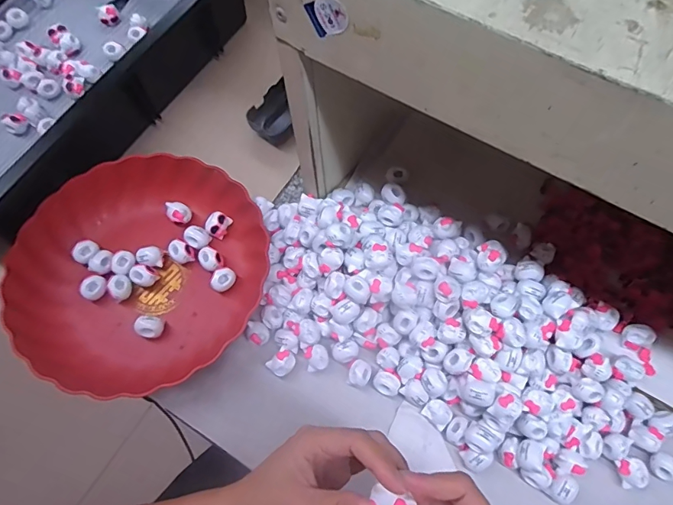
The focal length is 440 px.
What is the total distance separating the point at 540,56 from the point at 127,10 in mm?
609

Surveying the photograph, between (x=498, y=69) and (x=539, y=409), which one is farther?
(x=539, y=409)

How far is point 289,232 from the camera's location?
44.7 cm

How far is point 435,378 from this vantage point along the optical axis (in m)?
0.383

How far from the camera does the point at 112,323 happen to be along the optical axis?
44.5 centimetres

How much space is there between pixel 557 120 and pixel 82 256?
0.445 m

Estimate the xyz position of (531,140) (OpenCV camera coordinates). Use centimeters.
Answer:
(10.7, -6.0, 24.5)

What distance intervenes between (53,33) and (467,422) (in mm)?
669

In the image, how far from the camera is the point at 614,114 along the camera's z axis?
20.7 centimetres

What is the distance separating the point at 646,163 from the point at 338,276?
0.249 meters

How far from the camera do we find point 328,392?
0.416 metres

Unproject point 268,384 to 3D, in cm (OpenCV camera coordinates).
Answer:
(-6.8, 13.4, 43.3)

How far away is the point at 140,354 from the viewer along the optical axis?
0.429m

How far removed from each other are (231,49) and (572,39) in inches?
19.13

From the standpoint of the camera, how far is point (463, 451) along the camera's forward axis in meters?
0.374

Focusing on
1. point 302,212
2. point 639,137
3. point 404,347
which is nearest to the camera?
point 639,137

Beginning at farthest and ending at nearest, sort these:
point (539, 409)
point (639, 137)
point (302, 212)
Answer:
point (302, 212), point (539, 409), point (639, 137)

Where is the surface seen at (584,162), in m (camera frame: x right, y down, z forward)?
(0.132, -0.047, 0.236)

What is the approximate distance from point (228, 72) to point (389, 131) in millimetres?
214

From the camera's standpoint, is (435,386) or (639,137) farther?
(435,386)

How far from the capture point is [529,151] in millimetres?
252

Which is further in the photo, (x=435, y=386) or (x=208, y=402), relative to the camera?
(x=208, y=402)

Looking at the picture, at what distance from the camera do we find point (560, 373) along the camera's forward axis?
0.376 m
